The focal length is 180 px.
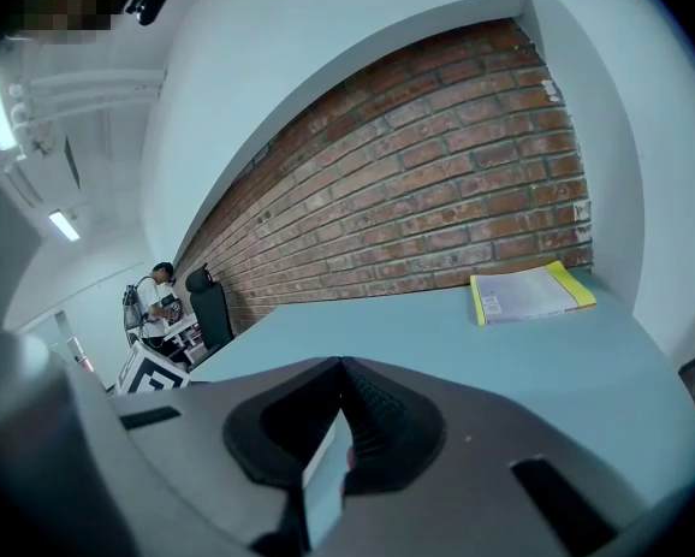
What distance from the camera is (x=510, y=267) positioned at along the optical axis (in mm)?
390

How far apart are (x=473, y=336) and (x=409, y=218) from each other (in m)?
0.338

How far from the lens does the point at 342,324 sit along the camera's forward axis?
21.57 inches

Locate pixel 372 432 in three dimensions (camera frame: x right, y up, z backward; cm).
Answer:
(1.2, -7.3, -7.2)

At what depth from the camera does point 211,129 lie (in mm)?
511

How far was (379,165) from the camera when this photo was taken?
45.0cm

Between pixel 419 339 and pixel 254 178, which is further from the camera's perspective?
pixel 254 178

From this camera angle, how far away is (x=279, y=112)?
391mm

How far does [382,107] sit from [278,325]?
0.823 metres

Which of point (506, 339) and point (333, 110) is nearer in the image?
point (506, 339)

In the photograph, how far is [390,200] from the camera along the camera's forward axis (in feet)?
1.581

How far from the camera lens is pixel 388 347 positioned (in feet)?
1.246

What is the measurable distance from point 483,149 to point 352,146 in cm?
35.3

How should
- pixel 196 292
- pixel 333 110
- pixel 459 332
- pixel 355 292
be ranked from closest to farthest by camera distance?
pixel 459 332
pixel 333 110
pixel 355 292
pixel 196 292

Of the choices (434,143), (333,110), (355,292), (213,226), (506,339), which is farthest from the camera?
(213,226)

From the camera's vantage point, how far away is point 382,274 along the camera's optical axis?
59.1 cm

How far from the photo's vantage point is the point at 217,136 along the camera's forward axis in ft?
1.677

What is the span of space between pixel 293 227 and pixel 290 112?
410 mm

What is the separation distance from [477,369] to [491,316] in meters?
0.125

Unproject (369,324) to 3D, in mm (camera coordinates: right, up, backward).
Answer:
(61, -126, -491)

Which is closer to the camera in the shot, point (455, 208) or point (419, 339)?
point (419, 339)

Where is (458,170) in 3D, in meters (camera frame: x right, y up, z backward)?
(0.276, 0.265, -0.365)

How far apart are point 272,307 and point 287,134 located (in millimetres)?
873
